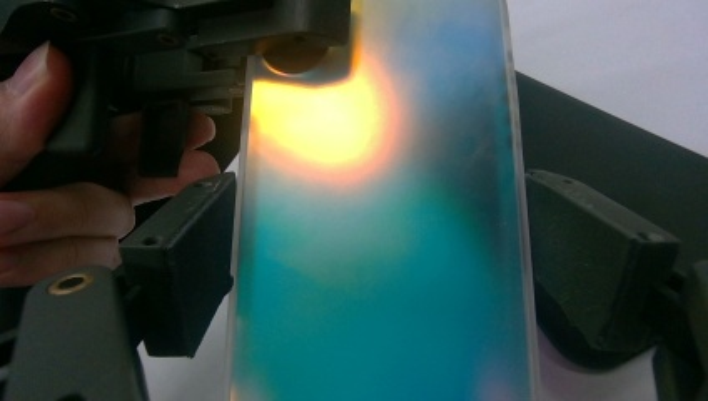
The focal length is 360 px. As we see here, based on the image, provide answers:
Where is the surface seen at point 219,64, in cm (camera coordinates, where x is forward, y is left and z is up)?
(12.1, 4.5, 4.6)

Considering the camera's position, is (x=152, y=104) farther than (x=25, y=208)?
Yes

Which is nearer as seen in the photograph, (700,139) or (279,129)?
(279,129)

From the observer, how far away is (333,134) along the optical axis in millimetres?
89

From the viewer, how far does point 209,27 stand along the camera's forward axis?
0.09 m

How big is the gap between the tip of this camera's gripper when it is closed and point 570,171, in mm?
88

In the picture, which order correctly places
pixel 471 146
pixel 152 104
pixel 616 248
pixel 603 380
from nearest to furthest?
pixel 616 248 < pixel 471 146 < pixel 603 380 < pixel 152 104

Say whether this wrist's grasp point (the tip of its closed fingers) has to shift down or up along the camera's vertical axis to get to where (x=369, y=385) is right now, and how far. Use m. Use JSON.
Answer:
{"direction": "down", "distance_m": 0.033}

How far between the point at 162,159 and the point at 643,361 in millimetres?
166

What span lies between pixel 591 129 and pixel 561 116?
0.02m

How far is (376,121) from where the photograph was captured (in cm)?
8.9

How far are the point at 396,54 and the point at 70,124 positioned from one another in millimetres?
91

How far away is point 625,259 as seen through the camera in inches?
2.57

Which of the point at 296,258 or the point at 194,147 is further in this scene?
the point at 194,147

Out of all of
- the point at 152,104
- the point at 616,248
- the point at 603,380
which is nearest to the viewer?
the point at 616,248

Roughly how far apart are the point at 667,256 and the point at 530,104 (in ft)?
0.45

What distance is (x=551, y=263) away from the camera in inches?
3.30

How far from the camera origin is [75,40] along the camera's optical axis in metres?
0.10

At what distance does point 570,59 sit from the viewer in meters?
0.20

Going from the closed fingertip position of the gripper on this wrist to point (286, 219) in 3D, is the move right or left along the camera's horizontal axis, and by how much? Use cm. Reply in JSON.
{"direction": "left", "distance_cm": 2.5}

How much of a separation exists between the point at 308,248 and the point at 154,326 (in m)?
0.03

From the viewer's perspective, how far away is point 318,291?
0.08 metres

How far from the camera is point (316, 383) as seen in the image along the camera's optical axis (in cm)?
7.9

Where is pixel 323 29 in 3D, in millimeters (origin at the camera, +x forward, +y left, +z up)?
(88, 7, 41)

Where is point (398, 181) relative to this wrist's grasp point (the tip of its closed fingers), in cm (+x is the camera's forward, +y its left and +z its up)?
(-2.7, -0.2, 1.1)

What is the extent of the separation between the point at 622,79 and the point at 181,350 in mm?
209

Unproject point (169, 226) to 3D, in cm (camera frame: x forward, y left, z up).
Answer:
(7.0, 3.6, -0.5)
